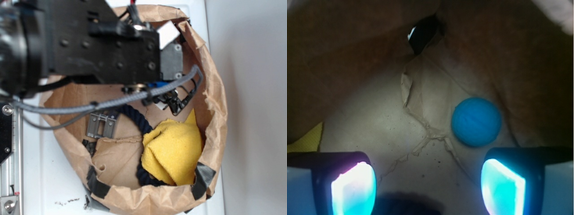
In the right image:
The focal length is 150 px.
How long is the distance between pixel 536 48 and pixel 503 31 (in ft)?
0.08

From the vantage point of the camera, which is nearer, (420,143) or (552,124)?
(552,124)

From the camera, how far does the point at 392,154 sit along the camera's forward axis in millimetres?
138

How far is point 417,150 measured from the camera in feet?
0.46

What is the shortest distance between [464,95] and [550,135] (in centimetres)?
7.9

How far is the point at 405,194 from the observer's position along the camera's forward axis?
13.0 cm

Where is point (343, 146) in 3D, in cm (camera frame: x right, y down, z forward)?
(-7.5, 3.5, 13.6)

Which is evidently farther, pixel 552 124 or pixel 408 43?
pixel 408 43

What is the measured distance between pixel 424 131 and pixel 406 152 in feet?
0.08

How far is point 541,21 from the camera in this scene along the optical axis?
7.3 cm

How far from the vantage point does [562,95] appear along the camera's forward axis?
86 millimetres

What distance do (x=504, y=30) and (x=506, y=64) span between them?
24 millimetres

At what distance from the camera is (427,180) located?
134mm

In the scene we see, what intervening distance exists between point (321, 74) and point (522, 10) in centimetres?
14.2

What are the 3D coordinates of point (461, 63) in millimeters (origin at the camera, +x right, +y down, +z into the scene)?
(36, -44, 139)

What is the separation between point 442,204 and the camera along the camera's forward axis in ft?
0.42

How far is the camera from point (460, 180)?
0.441ft

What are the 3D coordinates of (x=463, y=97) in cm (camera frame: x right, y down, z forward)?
(4.0, -1.2, 14.6)

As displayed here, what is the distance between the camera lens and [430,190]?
0.13 metres
